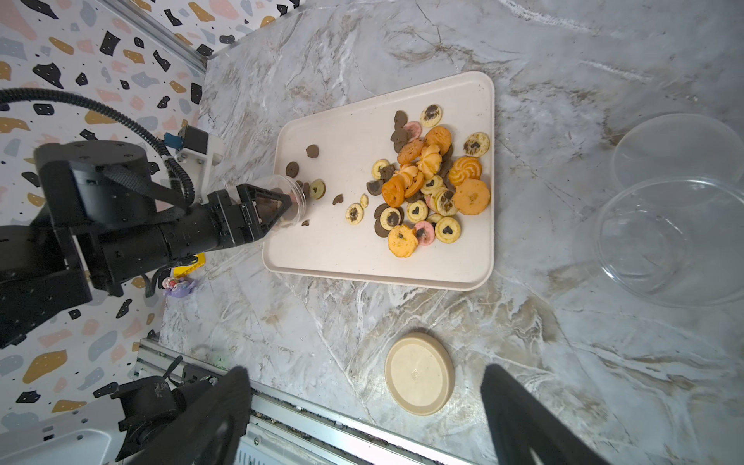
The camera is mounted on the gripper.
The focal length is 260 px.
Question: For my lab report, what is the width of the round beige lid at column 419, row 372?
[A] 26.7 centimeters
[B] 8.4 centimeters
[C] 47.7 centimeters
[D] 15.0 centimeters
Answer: B

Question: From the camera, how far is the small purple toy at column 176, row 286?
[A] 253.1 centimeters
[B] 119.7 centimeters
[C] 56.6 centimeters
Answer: C

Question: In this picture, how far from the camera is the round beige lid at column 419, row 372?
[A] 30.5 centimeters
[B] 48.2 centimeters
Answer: A

